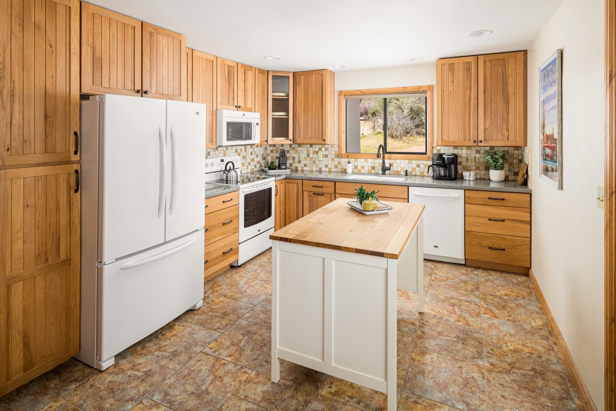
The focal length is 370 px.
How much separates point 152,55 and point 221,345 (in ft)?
7.49

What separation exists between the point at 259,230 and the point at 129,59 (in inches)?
90.1

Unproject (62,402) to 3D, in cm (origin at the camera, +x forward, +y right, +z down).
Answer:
(197, -132, 106)

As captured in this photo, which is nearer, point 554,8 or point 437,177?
point 554,8

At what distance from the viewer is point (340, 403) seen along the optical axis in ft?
6.48

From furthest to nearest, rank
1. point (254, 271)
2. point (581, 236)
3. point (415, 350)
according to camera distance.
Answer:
1. point (254, 271)
2. point (415, 350)
3. point (581, 236)

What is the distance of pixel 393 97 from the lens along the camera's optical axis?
4891mm

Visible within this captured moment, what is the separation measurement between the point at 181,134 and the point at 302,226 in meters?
1.20

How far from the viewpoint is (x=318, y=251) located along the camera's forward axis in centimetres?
196

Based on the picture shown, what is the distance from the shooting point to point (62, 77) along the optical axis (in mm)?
2186

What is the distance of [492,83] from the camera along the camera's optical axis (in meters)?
4.04

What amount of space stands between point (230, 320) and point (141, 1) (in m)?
2.38

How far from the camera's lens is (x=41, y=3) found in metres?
2.06

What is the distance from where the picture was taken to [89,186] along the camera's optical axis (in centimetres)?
224

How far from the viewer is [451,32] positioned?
3275 mm

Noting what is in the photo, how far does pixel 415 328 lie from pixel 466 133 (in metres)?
2.52

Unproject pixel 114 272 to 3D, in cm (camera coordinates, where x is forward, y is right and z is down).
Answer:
(228, -120, 42)

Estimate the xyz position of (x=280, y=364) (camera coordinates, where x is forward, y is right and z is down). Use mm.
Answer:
(2312, -173, 1001)

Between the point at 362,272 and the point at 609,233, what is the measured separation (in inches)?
43.0

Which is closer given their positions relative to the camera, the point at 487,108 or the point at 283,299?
the point at 283,299

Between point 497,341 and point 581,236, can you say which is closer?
point 581,236

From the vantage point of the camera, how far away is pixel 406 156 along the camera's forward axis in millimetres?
4887

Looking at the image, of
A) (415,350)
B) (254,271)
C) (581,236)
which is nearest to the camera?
(581,236)
